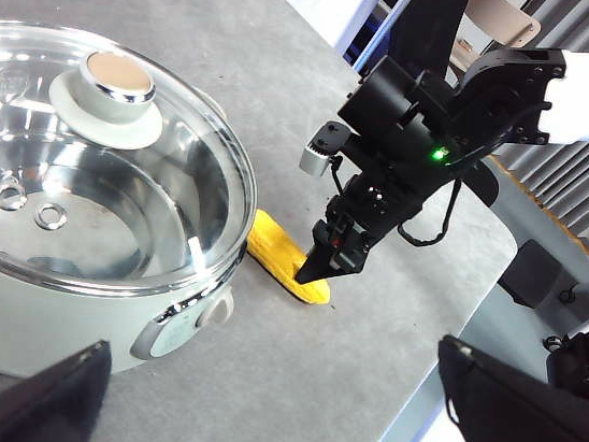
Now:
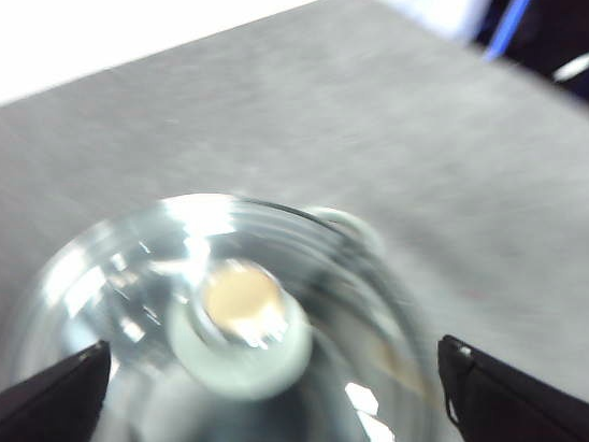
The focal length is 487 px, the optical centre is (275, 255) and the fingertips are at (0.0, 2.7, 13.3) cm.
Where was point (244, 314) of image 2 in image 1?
[117, 85]
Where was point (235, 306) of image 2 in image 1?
[111, 76]
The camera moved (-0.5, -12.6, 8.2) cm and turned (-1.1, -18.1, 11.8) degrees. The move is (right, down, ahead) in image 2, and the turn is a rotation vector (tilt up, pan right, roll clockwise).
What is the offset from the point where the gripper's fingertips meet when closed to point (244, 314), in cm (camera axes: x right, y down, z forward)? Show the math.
In image 1: (117, 85)
Lens distortion: small
Without the rotation = (117, 85) rotated by (1.1, 18.1, -11.8) degrees = (244, 104)
Shift in y = 104 − 314 = -210 px
Pixels from centre = 104 − 255 = -151 px
Depth = (focal length × move down − pixels from centre × move ahead) / shift = (487 × (-12.6) − (-151) × 8.2) / (-210) = (-6136.2 − (-1238.2)) / (-210) = -4898 / (-210) = 23.3 cm
Right of the camera = (x − centre x) × depth / focal length = (244 − 275) × 23.3 / 487 = -1.5 cm
Down from the camera = (y − centre y) × depth / focal length = (314 − 255) × 23.3 / 487 = 2.8 cm
From the fingertips = (right, down, depth) − fingertips = (-1.5, 2.8, 23.3) − (0.0, 2.7, 13.3) = (-1.5, 0.1, 10.0) cm
Would the fingertips close on that exact spot? no
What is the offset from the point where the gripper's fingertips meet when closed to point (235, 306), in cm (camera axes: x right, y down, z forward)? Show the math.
In image 1: (111, 76)
Lens distortion: small
Without the rotation = (111, 76) rotated by (1.1, 18.1, -11.8) degrees = (238, 97)
Shift in y = 97 − 306 = -209 px
Pixels from centre = 97 − 255 = -158 px
Depth = (focal length × move down − pixels from centre × move ahead) / shift = (487 × (-12.6) − (-158) × 8.2) / (-209) = (-6136.2 − (-1295.6)) / (-209) = -4840.6 / (-209) = 23.2 cm
Right of the camera = (x − centre x) × depth / focal length = (235 − 275) × 23.2 / 487 = -1.9 cm
Down from the camera = (y − centre y) × depth / focal length = (306 − 255) × 23.2 / 487 = 2.4 cm
From the fingertips = (right, down, depth) − fingertips = (-1.9, 2.4, 23.2) − (0.0, 2.7, 13.3) = (-1.9, -0.3, 9.9) cm
Would the fingertips close on that exact spot? no
